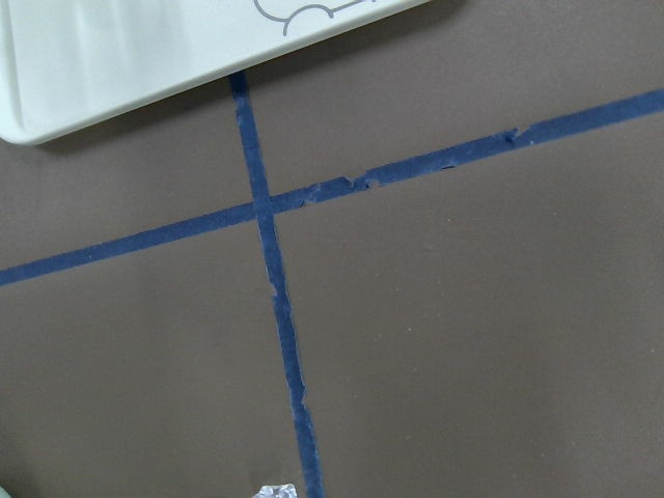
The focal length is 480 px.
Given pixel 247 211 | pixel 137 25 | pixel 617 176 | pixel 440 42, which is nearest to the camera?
pixel 617 176

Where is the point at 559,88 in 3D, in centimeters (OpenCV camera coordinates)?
(10.5, -7.4, 22.3)

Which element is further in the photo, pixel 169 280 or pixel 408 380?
pixel 169 280

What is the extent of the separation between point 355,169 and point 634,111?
12.9 centimetres

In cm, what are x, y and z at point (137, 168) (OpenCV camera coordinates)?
(-11.5, -4.6, 28.3)

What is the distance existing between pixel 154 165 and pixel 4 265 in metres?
0.12

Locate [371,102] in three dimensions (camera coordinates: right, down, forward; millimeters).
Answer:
(20, -75, 247)

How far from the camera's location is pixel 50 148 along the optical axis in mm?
301

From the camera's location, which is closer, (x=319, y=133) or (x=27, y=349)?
(x=319, y=133)

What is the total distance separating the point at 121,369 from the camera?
0.28m

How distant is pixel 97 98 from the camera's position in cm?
29.0

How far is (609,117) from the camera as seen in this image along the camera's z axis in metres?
0.22

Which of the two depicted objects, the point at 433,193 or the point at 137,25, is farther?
the point at 137,25

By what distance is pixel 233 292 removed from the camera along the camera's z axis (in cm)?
26.1

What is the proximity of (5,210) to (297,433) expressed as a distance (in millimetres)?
235

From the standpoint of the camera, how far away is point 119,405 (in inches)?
10.85

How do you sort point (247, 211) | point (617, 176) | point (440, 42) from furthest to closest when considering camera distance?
point (247, 211) → point (440, 42) → point (617, 176)

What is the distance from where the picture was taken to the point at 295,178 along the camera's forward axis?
0.26 m

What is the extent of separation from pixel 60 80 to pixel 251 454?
0.25 m

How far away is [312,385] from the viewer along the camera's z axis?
0.806ft

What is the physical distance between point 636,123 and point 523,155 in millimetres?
49

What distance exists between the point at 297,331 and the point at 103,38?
215 millimetres

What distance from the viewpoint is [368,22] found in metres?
0.24
